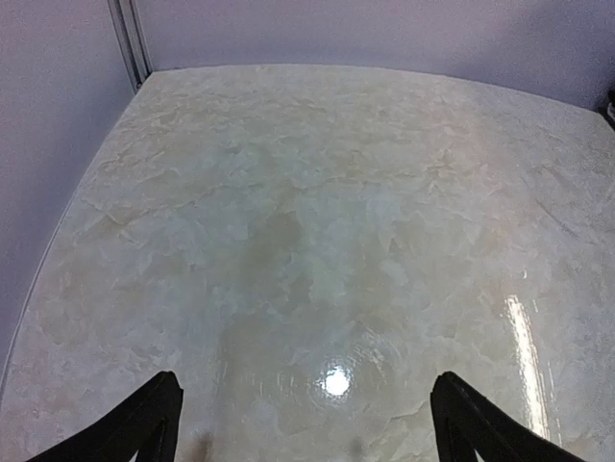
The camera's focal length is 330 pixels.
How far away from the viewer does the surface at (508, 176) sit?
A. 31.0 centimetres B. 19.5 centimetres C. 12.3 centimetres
A.
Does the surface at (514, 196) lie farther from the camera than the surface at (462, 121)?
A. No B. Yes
A.
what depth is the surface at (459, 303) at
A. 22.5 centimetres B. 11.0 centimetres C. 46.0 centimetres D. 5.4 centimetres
A.
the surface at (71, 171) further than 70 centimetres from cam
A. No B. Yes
A.
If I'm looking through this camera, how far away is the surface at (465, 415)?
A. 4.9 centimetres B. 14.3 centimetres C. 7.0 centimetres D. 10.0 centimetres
C.
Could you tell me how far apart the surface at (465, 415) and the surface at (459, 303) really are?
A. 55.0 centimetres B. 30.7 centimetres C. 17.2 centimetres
C.
